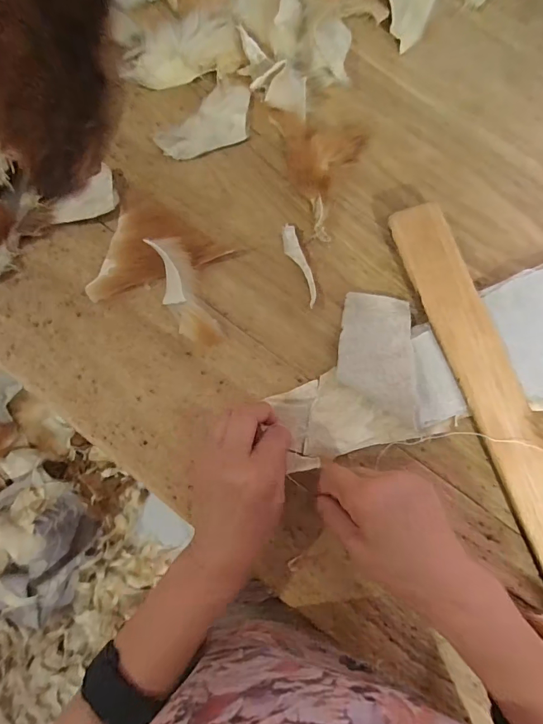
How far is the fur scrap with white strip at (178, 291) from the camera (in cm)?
35.1
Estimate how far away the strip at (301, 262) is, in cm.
37.0
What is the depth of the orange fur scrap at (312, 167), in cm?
37.6
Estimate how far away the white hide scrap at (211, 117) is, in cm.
38.1
